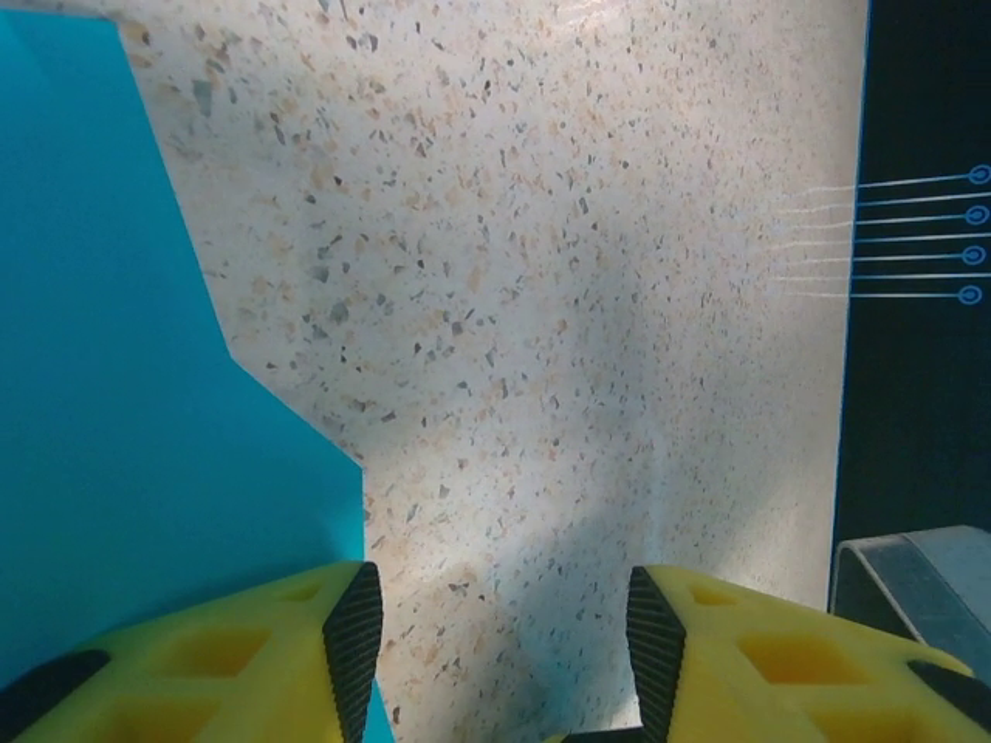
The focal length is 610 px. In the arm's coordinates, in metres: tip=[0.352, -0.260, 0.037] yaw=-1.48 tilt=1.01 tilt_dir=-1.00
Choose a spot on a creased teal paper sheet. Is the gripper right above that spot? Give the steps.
Creased teal paper sheet: pixel (163, 486)
Spot straight below the gripper: (381, 553)
Offset right in the image: about -0.040 m
Offset up in the image: about 0.022 m
Image right, in the arm's axes = (cos(yaw), sin(yaw)) = (cos(-1.48), sin(-1.48)) = (0.091, -0.996)
Image up, in the arm's axes = (-sin(yaw), cos(yaw)) = (0.996, 0.091)
Move = offset right * image right + offset up * image up = -0.040 * (0.091, -0.996) + 0.022 * (0.996, 0.091) = (0.018, 0.042) m
New position = tip + move = (0.352, -0.260) + (0.018, 0.042) = (0.370, -0.218) m
Length of the move = sqrt(0.018^2 + 0.042^2) = 0.046 m
Lined up (within 0.02 m)? 0.046 >= 0.02, so no
